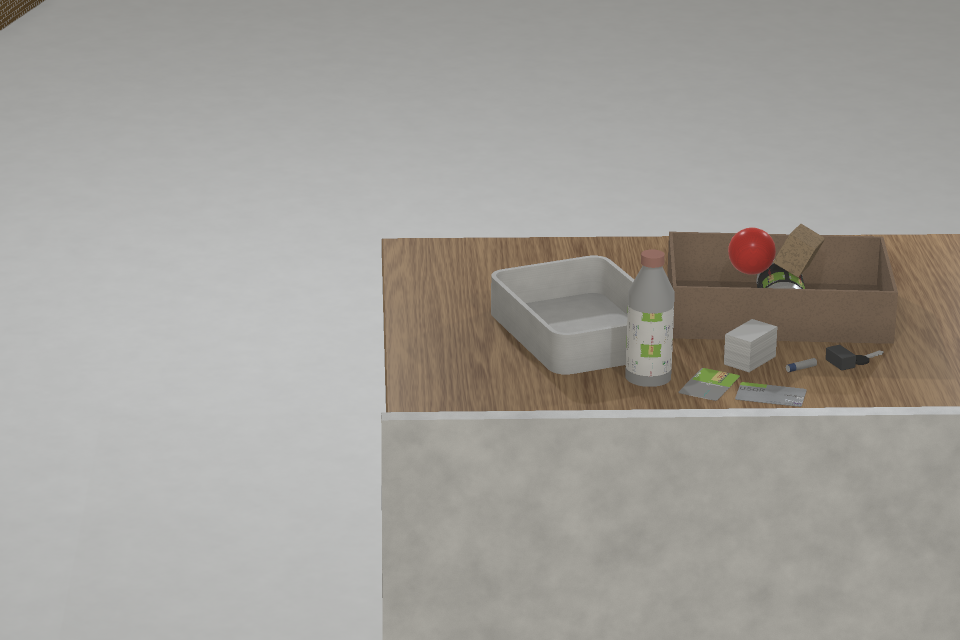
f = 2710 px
Distance of the card at pixel column 709, row 384 from the lens in m? Just the number.
3.52
Camera distance of the spot at pixel column 446, row 395 in m? Just the number.
3.49
Give me the range from the camera to the block at pixel column 750, row 345. In m, please. Just the number.
3.55
Range to the spot at pixel column 856, row 275 in m? Just the number.
3.82
Determine whether the bin at pixel column 566, row 311 or the spot at pixel column 593, row 228 is closer to the camera.
bin at pixel column 566, row 311
Range to the box at pixel column 799, row 250 in m? Just the number.
3.68
